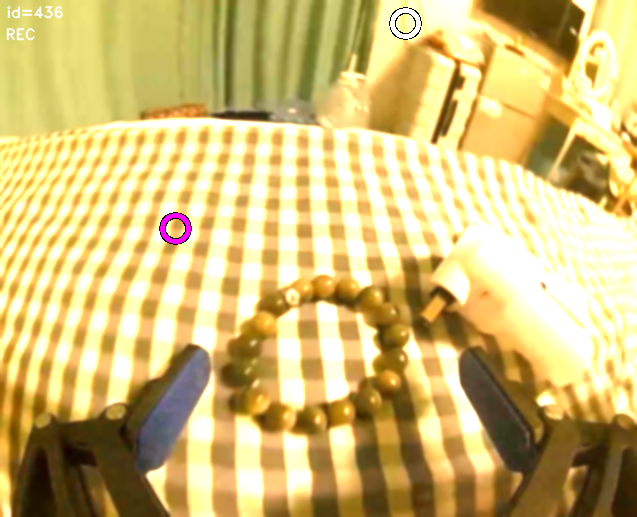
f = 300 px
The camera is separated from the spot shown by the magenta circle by 13 cm.
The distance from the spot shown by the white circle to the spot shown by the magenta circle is 172 cm.
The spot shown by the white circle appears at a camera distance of 120 cm.
